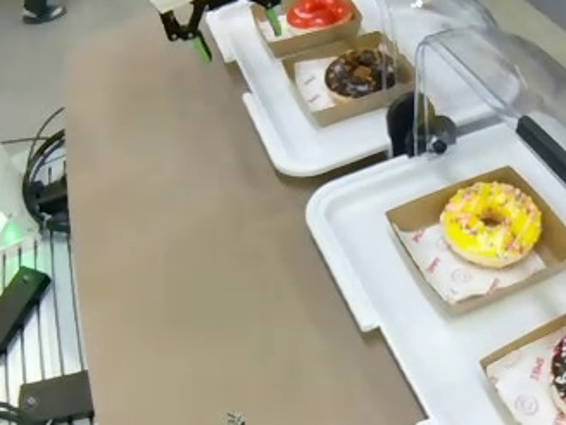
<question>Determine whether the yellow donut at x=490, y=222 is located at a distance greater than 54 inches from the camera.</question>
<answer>no</answer>
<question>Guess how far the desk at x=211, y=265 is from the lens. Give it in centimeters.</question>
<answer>~63.1 centimeters</answer>
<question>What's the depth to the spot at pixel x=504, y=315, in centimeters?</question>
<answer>~51.1 centimeters</answer>
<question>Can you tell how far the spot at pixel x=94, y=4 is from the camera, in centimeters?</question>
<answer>~300.4 centimeters</answer>
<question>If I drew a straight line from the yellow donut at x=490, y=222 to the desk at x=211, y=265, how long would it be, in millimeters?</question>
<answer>~279 millimeters</answer>
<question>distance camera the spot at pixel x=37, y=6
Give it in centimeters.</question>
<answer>~296.7 centimeters</answer>
